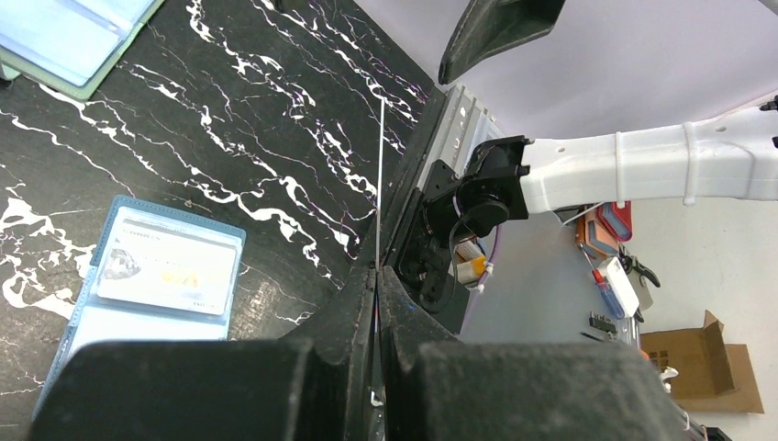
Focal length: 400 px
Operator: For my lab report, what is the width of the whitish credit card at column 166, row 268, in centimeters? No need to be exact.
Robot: About 6 centimeters across.
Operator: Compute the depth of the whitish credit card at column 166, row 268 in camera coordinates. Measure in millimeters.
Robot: About 297 millimeters.
